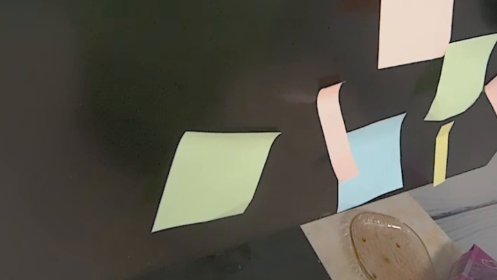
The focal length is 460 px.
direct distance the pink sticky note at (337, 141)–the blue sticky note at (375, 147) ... 3.0 inches
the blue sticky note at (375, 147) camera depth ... 16.9 inches
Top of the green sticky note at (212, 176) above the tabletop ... 11.0 inches
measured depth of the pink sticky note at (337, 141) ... 14.4 inches
